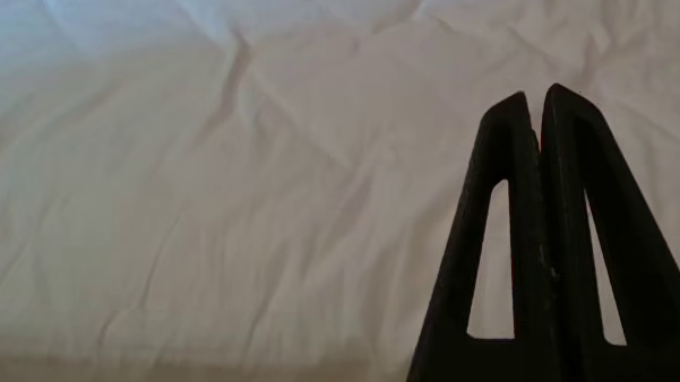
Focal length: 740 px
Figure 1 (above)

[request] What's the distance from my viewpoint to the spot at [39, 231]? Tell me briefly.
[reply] Roughly 57.3 cm.
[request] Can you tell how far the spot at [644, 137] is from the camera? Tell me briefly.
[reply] The camera is 52.6 cm from the spot at [644, 137].
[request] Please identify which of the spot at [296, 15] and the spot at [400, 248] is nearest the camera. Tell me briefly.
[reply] That would be the spot at [400, 248].
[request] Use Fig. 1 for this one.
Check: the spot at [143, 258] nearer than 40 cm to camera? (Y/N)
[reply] N
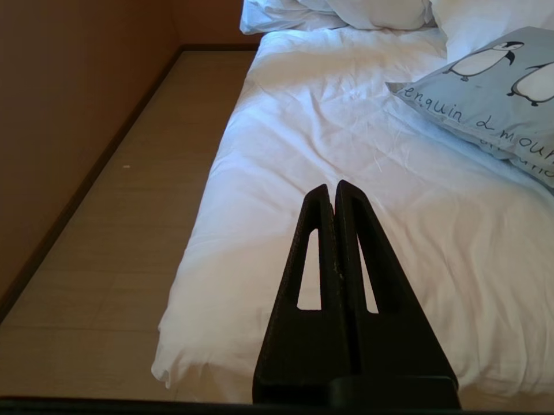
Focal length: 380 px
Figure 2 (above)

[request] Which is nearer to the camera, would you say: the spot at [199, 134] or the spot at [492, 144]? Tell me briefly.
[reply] The spot at [492, 144] is in front.
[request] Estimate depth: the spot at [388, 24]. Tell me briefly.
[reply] I'd estimate 102.9 cm.
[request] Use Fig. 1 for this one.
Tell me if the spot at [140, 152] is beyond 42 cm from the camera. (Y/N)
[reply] Y
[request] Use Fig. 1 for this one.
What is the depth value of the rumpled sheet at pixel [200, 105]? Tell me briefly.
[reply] Close to 63.5 cm.
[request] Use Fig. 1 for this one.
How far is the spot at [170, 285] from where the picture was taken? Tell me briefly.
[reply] The camera is 52.9 cm from the spot at [170, 285].
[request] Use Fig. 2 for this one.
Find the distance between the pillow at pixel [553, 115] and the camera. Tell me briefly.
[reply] Roughly 49.5 cm from the viewpoint.
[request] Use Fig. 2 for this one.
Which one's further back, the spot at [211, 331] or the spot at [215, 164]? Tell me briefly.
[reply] I think the spot at [215, 164].
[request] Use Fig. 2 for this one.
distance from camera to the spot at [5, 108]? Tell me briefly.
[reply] About 117.3 cm.
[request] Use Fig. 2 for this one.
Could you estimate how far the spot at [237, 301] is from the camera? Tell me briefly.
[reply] That's 46.5 cm.
